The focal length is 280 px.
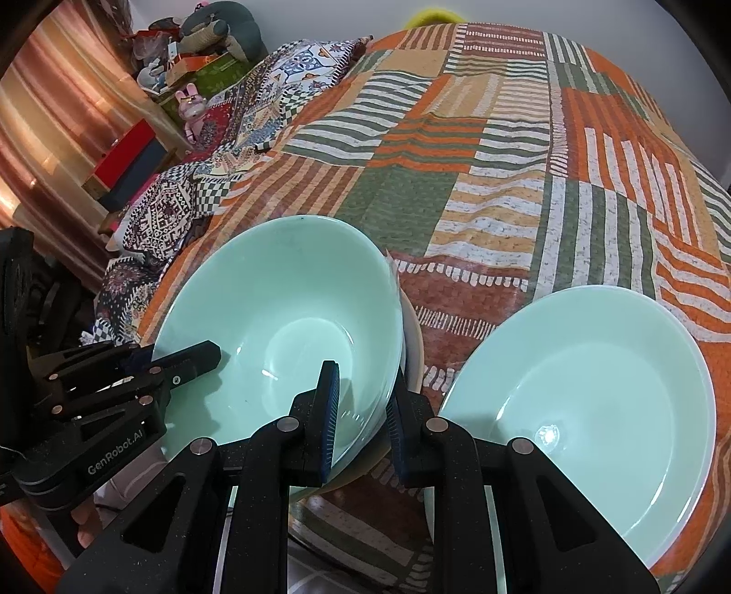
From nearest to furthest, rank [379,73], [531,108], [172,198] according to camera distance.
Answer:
1. [531,108]
2. [379,73]
3. [172,198]

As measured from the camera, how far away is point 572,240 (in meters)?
0.148

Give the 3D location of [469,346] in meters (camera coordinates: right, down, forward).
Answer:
(0.068, 0.026, 0.161)

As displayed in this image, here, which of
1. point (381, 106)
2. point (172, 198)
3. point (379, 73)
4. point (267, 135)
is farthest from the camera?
point (172, 198)

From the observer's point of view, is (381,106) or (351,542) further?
(381,106)

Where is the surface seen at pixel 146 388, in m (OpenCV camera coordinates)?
(-0.097, 0.039, 0.099)

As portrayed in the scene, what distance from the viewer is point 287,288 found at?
0.164 metres

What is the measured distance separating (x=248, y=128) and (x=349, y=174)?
42.7cm

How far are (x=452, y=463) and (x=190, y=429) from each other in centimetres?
14.1

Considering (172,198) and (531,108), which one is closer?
(531,108)

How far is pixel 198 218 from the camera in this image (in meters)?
0.324

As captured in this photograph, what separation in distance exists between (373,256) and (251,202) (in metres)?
0.219

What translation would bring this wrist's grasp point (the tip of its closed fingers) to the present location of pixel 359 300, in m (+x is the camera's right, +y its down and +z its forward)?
(0.000, -0.038, 0.011)

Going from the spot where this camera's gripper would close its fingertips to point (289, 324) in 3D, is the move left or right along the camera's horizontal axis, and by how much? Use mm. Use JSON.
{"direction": "left", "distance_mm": 42}

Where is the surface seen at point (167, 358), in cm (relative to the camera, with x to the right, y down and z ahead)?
(-10.3, 3.0, 12.7)

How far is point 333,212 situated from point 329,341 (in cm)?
16.0

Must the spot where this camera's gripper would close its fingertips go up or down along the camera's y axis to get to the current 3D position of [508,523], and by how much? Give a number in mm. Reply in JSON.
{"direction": "down", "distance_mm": 21}

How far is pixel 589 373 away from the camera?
4.42 inches

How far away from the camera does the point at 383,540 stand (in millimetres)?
117

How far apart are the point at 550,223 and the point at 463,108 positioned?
0.233 m

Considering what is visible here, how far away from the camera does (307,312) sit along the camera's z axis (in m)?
0.165

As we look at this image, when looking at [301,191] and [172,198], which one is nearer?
[301,191]

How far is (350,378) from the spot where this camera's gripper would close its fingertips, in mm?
10

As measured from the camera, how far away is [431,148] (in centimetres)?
25.6

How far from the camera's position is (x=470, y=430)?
0.398ft

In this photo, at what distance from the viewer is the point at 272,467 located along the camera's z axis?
0.198 feet

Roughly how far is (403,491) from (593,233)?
210mm
